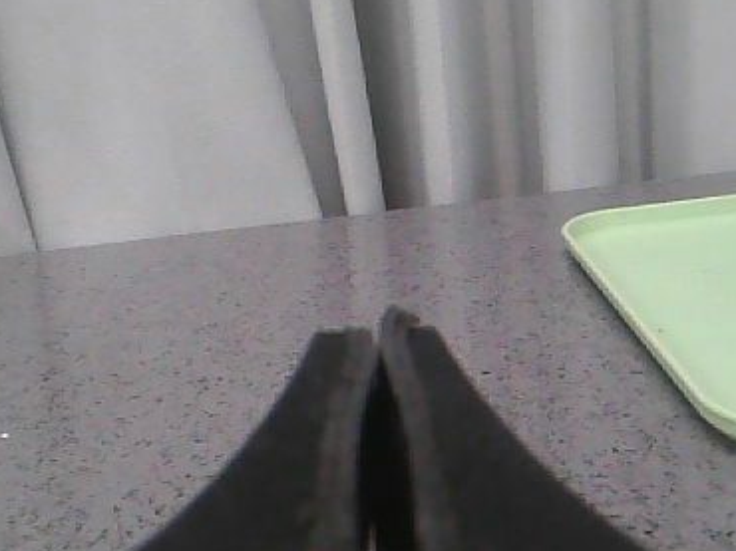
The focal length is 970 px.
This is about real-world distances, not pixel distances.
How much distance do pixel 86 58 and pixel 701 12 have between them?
0.411 m

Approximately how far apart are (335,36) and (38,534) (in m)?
0.381

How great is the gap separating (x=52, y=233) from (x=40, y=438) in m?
0.300

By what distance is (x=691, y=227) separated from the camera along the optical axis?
55.9cm

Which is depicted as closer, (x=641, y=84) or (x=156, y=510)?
(x=156, y=510)

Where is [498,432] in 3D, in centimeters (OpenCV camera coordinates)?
(1.2, 1.4, 9.0)

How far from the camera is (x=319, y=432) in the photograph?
89 millimetres

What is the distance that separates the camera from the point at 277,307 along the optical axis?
20.32 inches

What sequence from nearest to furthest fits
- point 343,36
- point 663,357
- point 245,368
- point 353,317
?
point 663,357 < point 245,368 < point 353,317 < point 343,36

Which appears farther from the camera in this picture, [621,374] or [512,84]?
[512,84]

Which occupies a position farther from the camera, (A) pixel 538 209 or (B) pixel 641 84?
(B) pixel 641 84

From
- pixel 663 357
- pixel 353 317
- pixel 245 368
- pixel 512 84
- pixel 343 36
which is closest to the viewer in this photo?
pixel 663 357

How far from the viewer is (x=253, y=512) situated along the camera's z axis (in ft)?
0.246

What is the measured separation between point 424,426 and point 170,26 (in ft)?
1.896

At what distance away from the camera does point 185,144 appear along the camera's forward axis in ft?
2.145

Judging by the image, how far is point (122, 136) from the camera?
65.2 centimetres

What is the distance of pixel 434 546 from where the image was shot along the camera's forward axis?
7.2 cm

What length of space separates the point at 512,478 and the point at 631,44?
63.2cm

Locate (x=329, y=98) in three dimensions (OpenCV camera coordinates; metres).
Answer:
(-0.026, -0.118, 0.642)

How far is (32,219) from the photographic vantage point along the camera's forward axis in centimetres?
67.5

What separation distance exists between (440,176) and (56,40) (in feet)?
0.888

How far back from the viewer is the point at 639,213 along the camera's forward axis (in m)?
0.564

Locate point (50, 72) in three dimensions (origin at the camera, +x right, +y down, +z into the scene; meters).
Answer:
(-0.210, -0.134, 0.636)
